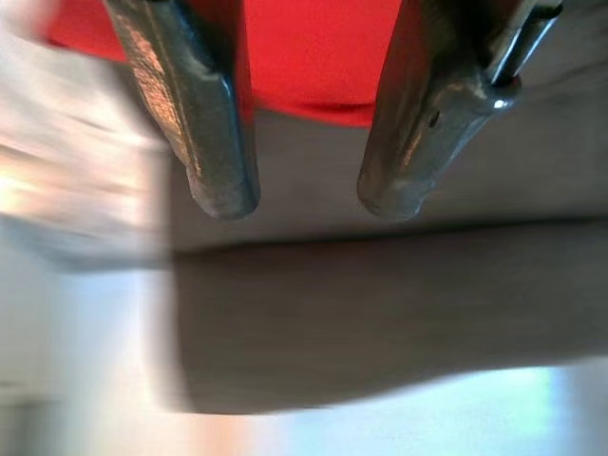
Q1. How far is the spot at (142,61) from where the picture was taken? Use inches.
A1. 2.1 inches.

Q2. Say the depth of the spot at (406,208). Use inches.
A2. 3.5 inches.

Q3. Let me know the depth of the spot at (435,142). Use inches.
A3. 2.5 inches.

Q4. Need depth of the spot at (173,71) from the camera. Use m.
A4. 0.053 metres.

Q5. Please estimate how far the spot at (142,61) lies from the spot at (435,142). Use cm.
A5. 4.8 centimetres.

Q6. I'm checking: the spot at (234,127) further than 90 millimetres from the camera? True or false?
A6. False.

